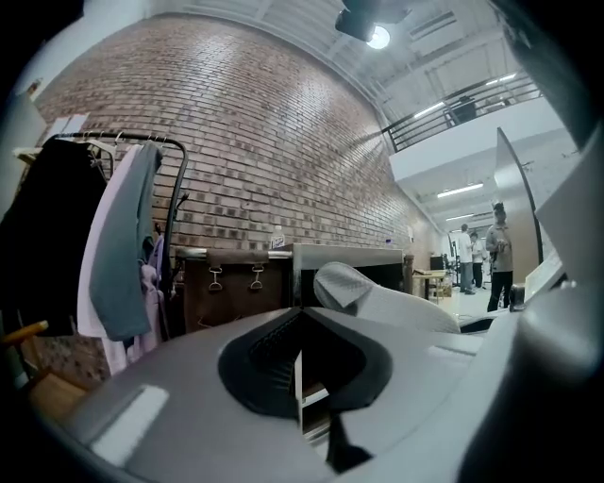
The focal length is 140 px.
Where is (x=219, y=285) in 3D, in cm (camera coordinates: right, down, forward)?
(-20.4, 11.4, 31.4)

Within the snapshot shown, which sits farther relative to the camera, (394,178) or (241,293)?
(394,178)

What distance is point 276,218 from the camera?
0.90m

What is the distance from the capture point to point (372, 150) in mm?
2058

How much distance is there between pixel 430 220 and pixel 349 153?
4602 millimetres

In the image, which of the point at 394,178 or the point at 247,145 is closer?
the point at 247,145

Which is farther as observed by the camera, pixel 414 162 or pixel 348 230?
pixel 414 162

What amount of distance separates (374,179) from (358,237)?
3.571 feet

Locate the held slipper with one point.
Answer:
[377,300]

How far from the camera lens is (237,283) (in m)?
0.34

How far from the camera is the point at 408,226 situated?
2.54m

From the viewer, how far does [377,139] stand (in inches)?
92.84

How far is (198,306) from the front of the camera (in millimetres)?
294

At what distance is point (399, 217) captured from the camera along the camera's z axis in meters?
2.27

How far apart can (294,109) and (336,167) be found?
2.445 feet

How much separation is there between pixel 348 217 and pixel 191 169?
129.7 cm

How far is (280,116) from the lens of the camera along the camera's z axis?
3.399 feet

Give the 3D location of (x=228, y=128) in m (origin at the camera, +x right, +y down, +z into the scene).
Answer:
(-0.502, -0.759, 0.767)
